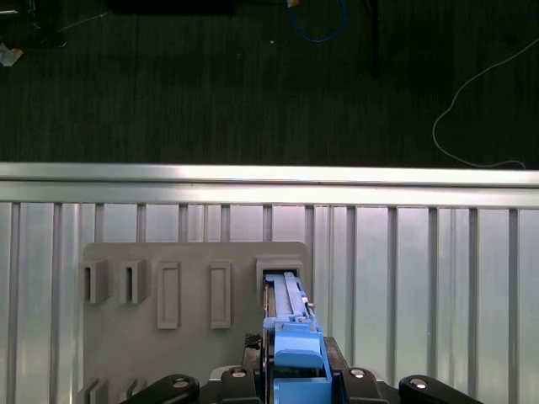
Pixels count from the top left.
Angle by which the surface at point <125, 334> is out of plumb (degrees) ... 88
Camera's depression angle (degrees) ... 88
